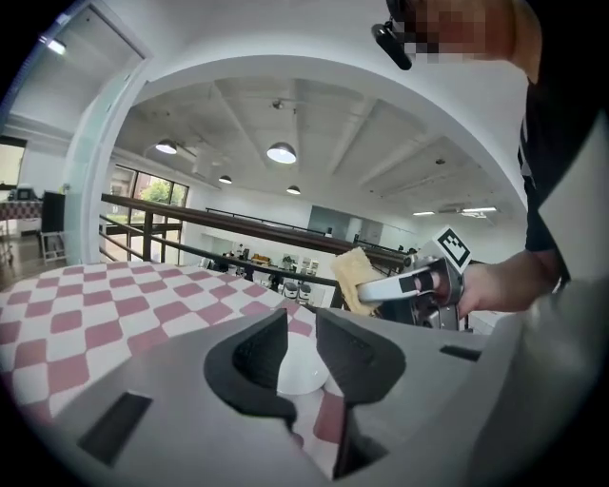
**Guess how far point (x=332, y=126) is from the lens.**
Point (x=332, y=126) sits about 113.8in away.

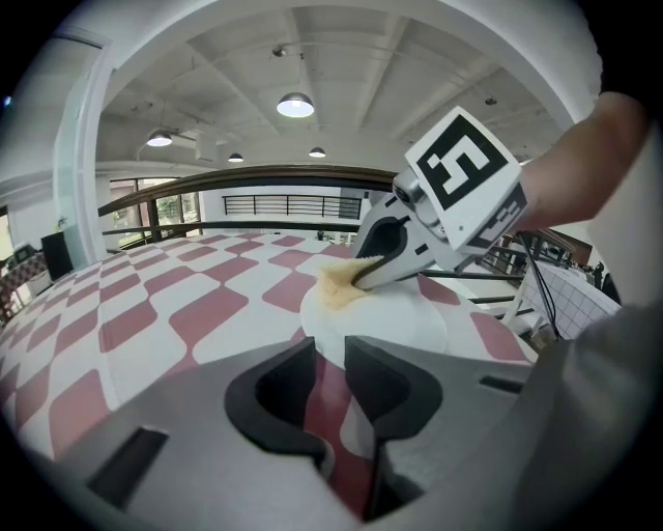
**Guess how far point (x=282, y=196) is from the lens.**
Point (x=282, y=196) sits about 225.7in away.

